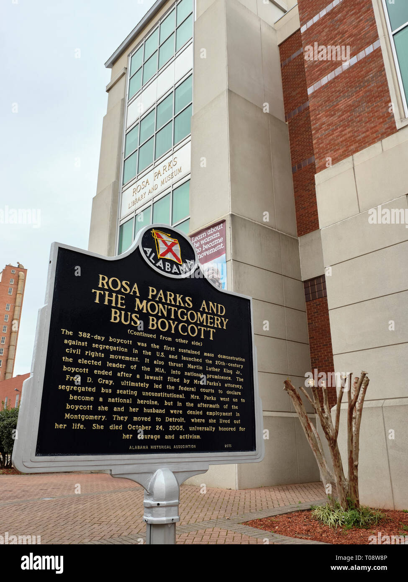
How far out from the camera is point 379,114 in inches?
409

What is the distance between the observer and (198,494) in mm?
10852

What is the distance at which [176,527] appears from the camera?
22.6ft

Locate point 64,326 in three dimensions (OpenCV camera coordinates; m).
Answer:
(-1.17, 0.30, 3.55)

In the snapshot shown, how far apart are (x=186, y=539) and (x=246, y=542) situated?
2.81 ft

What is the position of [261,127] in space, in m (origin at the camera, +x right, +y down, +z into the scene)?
(2.22, -6.29, 16.20)

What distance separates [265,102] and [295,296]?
7.97 metres

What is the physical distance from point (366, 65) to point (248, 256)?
6169mm

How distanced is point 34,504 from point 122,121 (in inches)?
771

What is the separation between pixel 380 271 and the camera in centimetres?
946

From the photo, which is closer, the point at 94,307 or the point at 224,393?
the point at 94,307

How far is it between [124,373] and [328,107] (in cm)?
1064

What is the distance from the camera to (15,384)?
45.2 meters

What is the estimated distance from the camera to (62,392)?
11.0ft

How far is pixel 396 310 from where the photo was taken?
8984 mm

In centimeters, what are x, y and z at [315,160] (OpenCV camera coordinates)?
(317, -368, 1196)

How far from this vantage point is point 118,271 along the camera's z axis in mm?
4062

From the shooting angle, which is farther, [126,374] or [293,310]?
[293,310]

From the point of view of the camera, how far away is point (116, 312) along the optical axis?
12.8 feet

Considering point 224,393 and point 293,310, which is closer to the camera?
point 224,393

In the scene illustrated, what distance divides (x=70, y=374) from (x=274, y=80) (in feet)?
57.7
